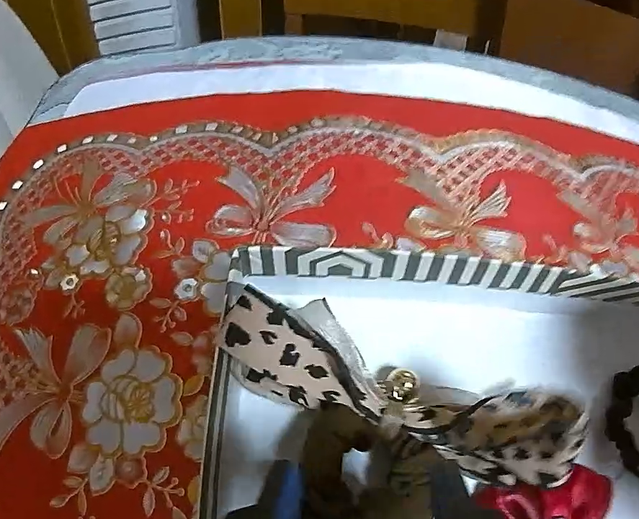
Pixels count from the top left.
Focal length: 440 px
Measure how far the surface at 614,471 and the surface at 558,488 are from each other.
0.049 m
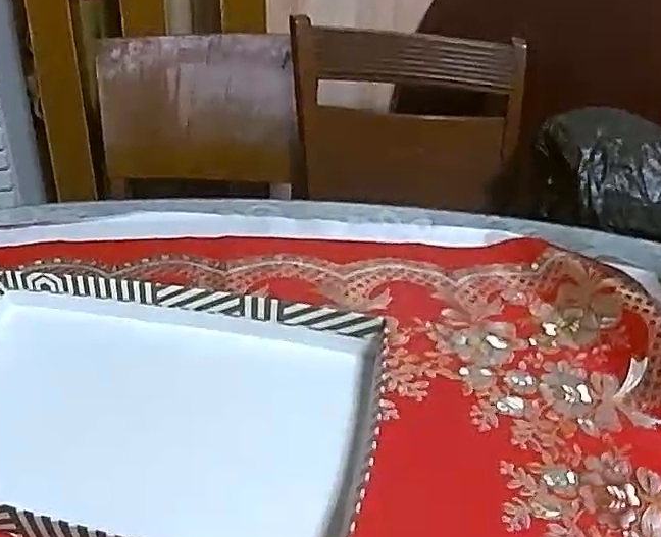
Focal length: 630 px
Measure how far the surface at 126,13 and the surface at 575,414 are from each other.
0.958 m
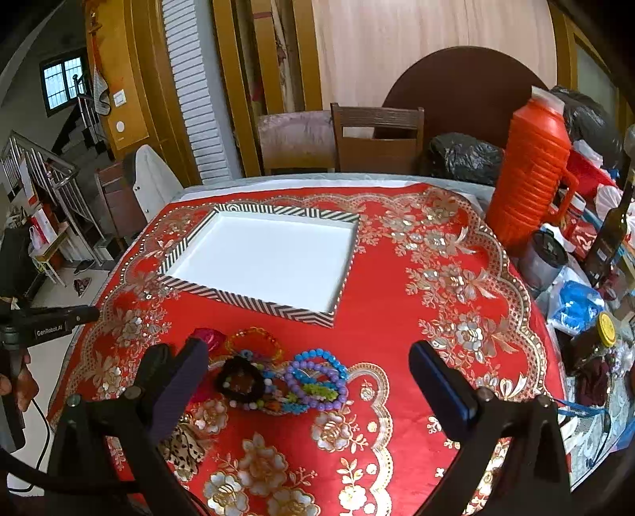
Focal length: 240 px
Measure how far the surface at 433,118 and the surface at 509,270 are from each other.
0.856 m
